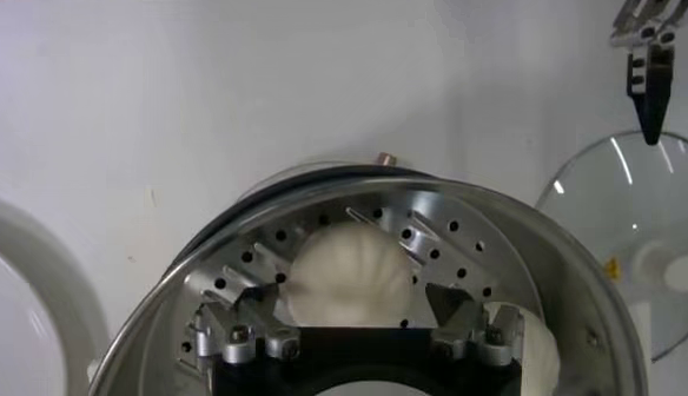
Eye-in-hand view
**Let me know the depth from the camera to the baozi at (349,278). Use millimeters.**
234 mm

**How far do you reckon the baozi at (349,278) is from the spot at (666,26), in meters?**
0.254 m

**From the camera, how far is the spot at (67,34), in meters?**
0.333 m

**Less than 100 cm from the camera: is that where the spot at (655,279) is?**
yes

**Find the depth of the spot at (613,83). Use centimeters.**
44.7 cm

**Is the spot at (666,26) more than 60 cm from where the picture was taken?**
no

